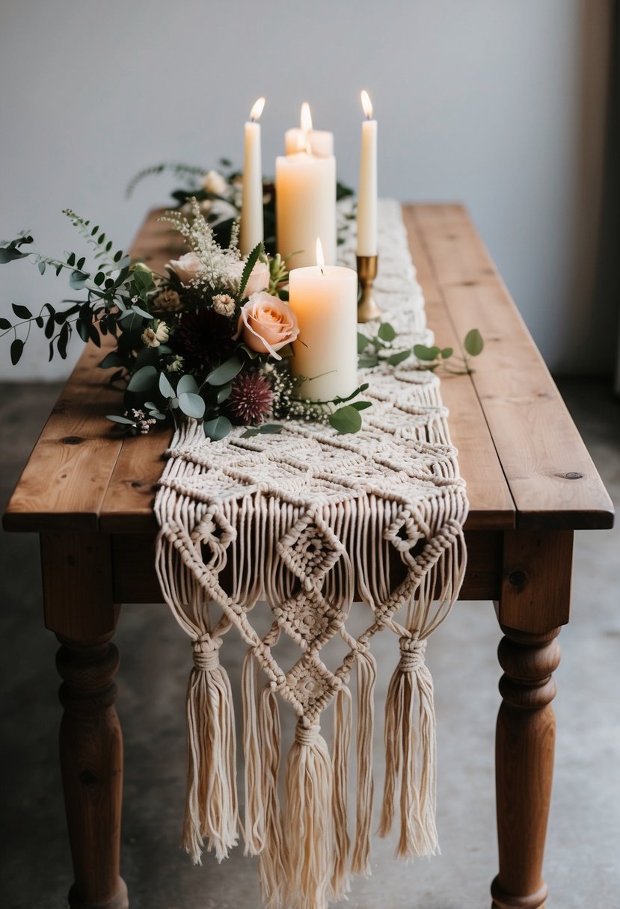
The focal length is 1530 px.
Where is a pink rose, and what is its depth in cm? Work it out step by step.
Pixel: (267, 324)
Endpoints: (251, 297), (281, 358)
Span in the image = √((281 − 251)² + (358 − 297)²) = 68 px
Real span ≈ 8.1 cm
Depth = focal length × real span / span in the image = 1530 × 8.1 / 68 = 182.2 cm
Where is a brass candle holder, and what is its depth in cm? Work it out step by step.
Pixel: (366, 289)
Endpoints: (366, 256), (368, 321)
Span in the image = √((368 − 366)² + (321 − 256)²) = 65 px
Real span ≈ 9.4 cm
Depth = focal length × real span / span in the image = 1530 × 9.4 / 65 = 221.3 cm
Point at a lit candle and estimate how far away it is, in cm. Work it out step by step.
Pixel: (366, 185)
Endpoints: (366, 92), (366, 253)
Span in the image = 253 − 92 = 161 px
Real span ≈ 22.4 cm
Depth = focal length × real span / span in the image = 1530 × 22.4 / 161 = 212.9 cm
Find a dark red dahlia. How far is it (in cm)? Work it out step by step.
Pixel: (203, 339)
Endpoints: (201, 309), (206, 371)
Span in the image = √((206 − 201)² + (371 − 309)²) = 62 px
Real span ≈ 7.4 cm
Depth = focal length × real span / span in the image = 1530 × 7.4 / 62 = 182.6 cm
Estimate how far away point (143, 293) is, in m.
1.863
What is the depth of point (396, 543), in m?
1.626
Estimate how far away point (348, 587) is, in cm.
167.0
